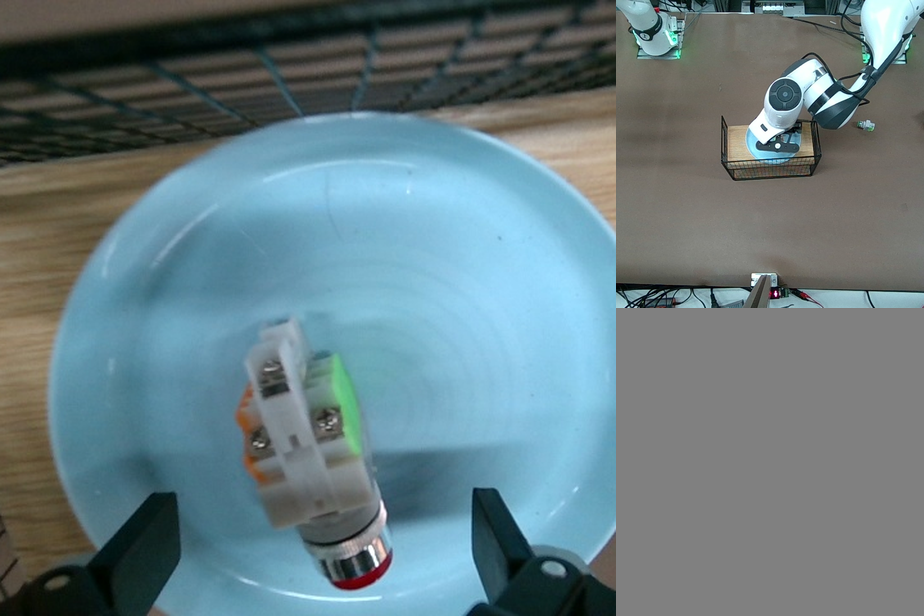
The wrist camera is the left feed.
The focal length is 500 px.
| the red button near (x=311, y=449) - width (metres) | 0.031 |
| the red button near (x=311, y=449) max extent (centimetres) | 8.3 |
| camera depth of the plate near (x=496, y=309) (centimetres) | 16.2 |
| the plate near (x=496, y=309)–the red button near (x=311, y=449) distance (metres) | 0.076 |
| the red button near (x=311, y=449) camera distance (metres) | 0.130 |
